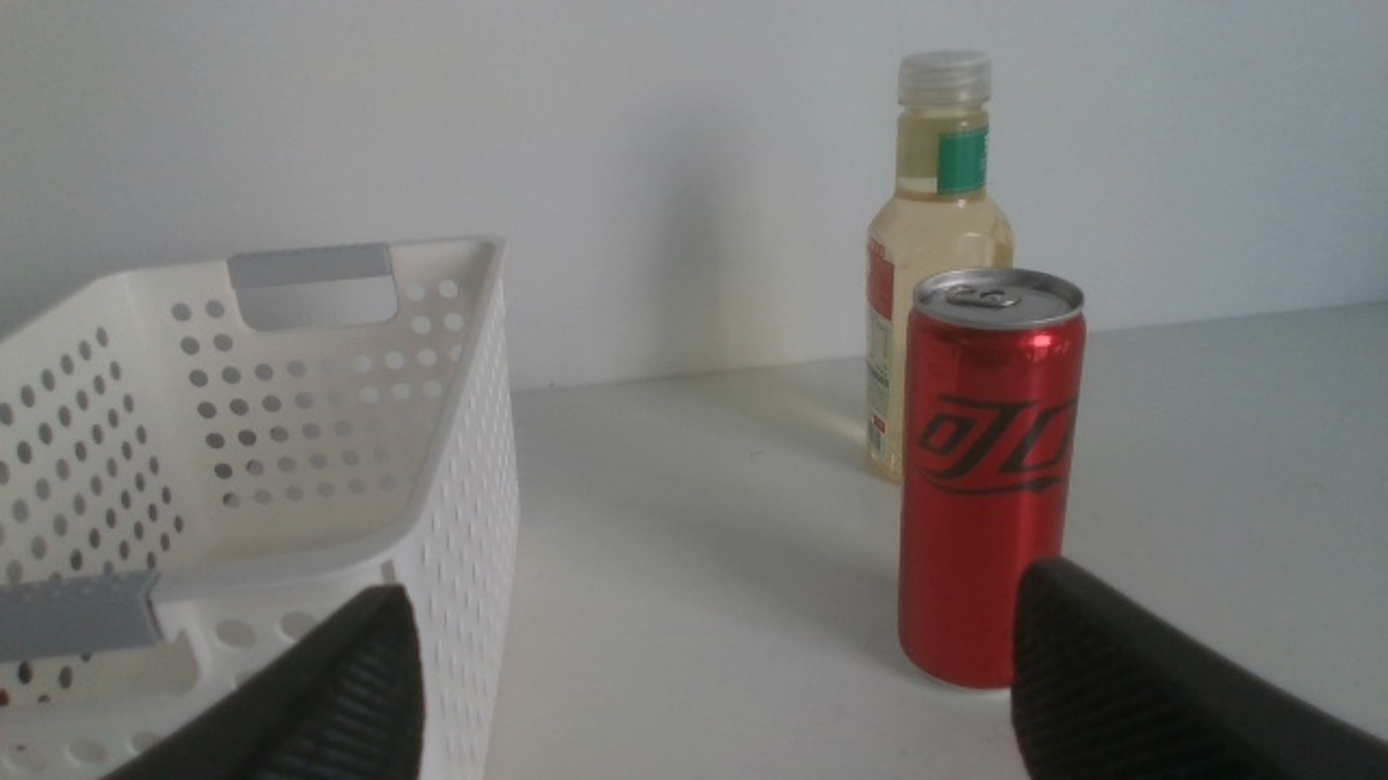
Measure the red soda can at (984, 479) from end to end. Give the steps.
Real size ≈ 14.9 cm
Opposite edges: (969, 685), (1001, 270)
Size in the image = √((1001 - 969)² + (685 - 270)²) = 416 px
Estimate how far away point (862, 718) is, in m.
0.35
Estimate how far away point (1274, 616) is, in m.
0.38
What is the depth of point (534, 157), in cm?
57.9
